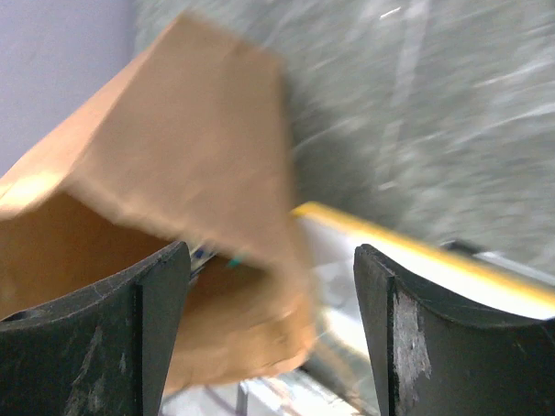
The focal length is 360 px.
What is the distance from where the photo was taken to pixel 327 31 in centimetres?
37.9

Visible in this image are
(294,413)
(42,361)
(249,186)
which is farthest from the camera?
(294,413)

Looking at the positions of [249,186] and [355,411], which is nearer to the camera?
[249,186]

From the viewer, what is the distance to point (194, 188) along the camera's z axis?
0.229m

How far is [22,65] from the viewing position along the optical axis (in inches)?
21.64

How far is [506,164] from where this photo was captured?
0.947 feet

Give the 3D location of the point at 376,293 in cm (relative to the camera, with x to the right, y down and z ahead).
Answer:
(3.1, 2.7, 11.4)

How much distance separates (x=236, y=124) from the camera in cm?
29.6

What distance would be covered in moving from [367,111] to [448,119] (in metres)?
0.080

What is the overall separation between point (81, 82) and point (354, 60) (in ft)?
1.583

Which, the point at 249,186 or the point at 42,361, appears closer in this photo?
the point at 42,361

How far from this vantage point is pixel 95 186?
0.633ft

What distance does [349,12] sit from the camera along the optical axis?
14.12 inches

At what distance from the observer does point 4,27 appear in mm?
521

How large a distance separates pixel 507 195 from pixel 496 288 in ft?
0.473

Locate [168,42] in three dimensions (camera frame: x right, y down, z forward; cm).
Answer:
(-9.5, -14.4, 31.3)

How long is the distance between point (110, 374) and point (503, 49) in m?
0.335

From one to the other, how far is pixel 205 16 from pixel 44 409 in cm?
53.7

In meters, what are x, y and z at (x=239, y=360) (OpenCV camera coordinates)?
(-0.027, 0.110, 0.260)

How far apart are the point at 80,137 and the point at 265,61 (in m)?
0.238

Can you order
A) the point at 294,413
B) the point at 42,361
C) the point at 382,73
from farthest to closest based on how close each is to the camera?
the point at 294,413 → the point at 382,73 → the point at 42,361

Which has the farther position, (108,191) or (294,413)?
(294,413)

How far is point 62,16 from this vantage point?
0.563 meters
